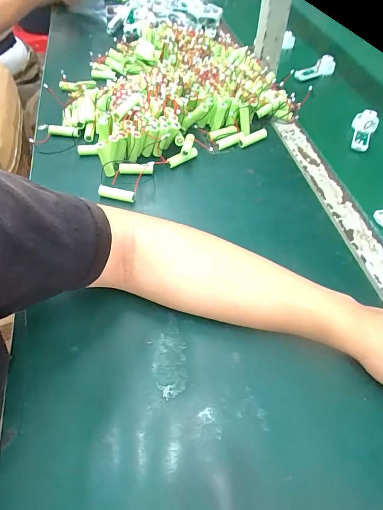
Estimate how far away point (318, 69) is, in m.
0.679
